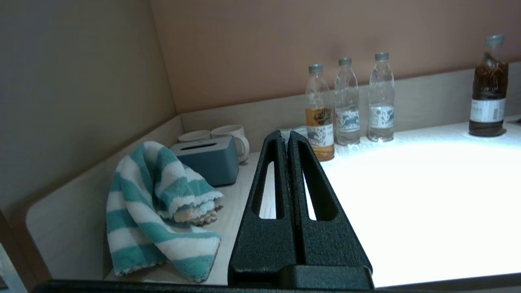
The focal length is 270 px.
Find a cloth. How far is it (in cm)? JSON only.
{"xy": [163, 200], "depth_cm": 41.8}
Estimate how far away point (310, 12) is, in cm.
68.5
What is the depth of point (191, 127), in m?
0.774
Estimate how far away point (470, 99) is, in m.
0.733
